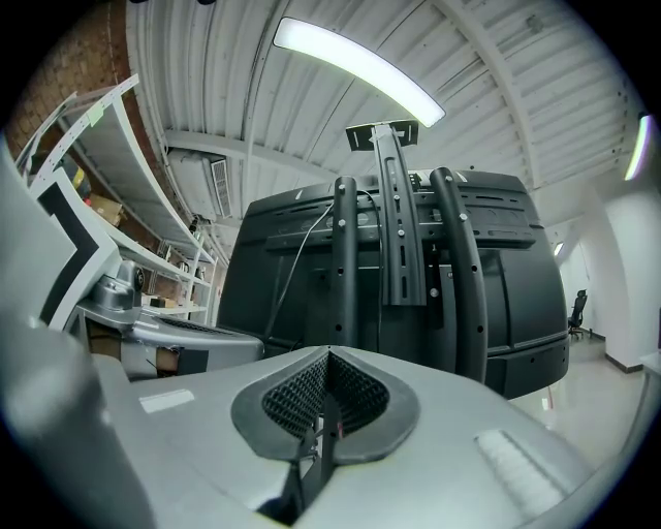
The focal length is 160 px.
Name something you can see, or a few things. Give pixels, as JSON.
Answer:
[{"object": "thin cable", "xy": [295, 259]}]

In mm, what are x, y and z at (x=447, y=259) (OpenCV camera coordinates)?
(245, -20, 280)

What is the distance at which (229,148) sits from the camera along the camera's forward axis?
1249 mm

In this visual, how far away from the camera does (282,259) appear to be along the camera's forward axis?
0.466 metres

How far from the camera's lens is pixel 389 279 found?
273 millimetres

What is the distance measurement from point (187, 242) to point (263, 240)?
1.946 m

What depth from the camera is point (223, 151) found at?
4.117 feet

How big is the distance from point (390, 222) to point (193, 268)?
2.480 metres

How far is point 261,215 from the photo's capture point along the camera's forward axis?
594 mm

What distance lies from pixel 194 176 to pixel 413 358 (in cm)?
260.0

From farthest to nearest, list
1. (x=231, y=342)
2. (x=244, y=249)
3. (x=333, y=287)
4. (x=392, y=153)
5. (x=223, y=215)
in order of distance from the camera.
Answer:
(x=223, y=215), (x=244, y=249), (x=392, y=153), (x=333, y=287), (x=231, y=342)

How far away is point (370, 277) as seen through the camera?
31.4 cm

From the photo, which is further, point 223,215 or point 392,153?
point 223,215

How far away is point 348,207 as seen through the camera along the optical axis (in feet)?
0.955

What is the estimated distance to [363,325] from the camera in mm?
293

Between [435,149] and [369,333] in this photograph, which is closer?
[369,333]

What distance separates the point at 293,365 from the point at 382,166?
17.49 inches

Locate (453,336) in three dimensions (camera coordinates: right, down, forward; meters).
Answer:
(0.239, 0.129, 0.242)
